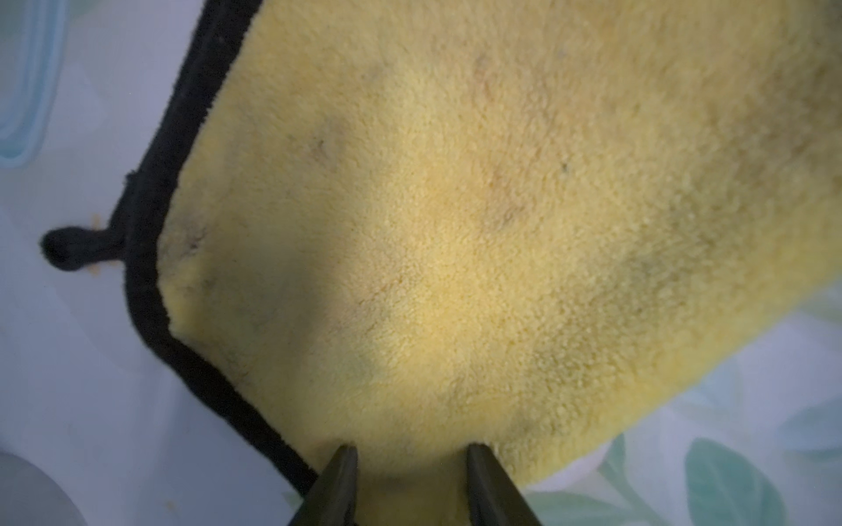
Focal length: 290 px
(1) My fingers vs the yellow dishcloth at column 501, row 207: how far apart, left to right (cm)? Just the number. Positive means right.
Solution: 2.3
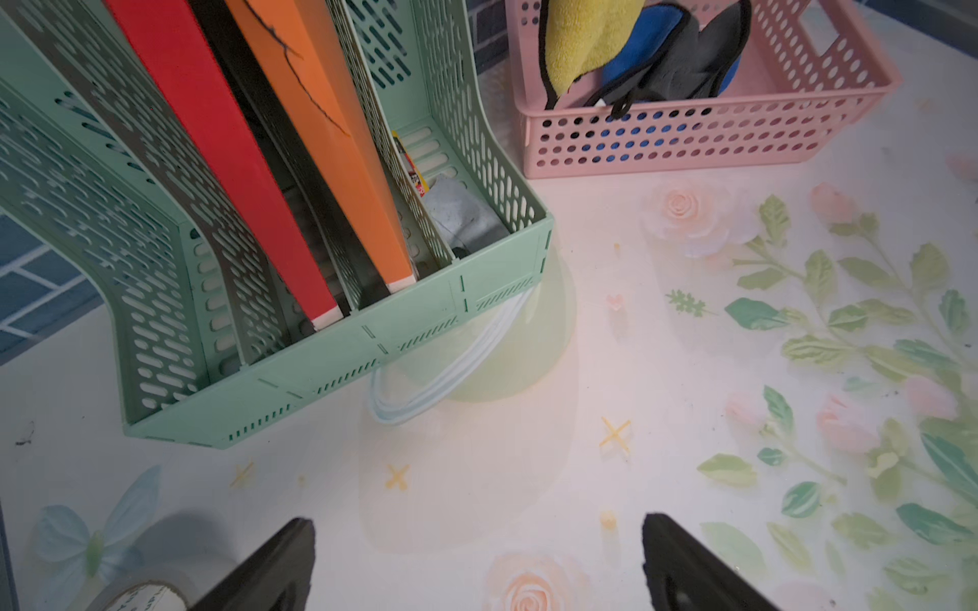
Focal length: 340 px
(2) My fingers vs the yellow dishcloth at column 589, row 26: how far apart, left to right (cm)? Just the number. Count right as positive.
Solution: 8.2
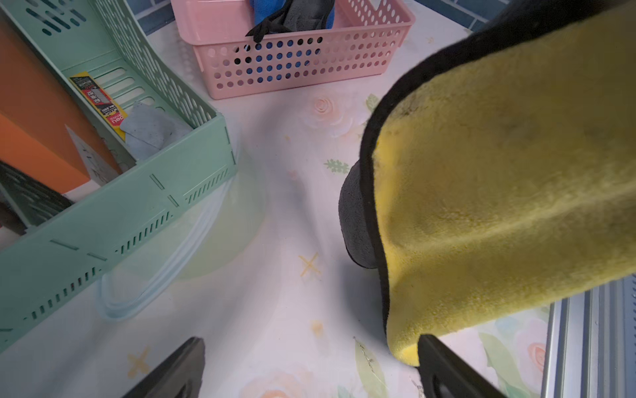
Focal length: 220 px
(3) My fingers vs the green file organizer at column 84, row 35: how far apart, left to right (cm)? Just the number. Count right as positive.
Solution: -29.2
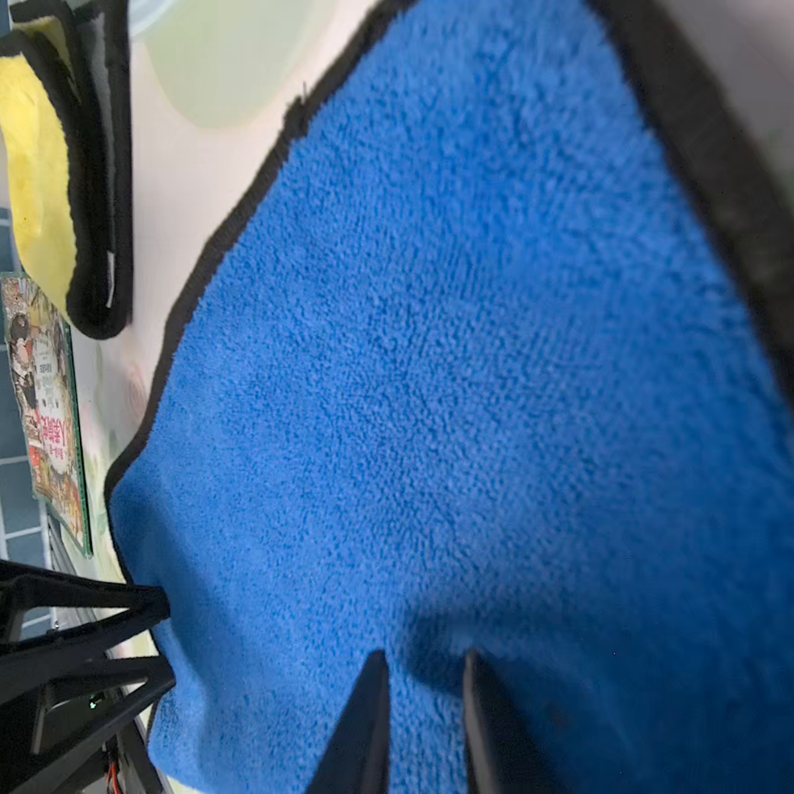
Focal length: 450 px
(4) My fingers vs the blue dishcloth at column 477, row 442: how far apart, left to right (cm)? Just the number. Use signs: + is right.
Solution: 1.2
